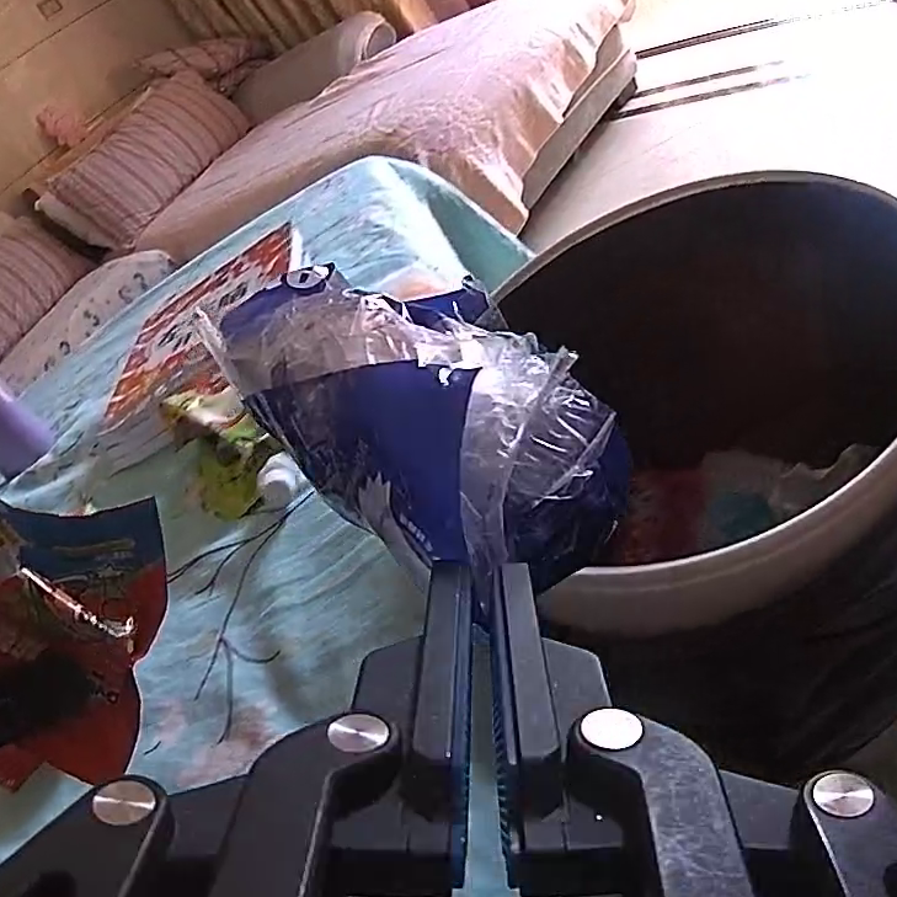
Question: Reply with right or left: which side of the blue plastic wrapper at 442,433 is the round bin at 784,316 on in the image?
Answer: right

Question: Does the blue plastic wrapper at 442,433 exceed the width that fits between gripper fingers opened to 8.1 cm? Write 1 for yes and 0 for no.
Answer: 0

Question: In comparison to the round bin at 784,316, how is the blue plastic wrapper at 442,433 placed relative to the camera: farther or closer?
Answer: closer

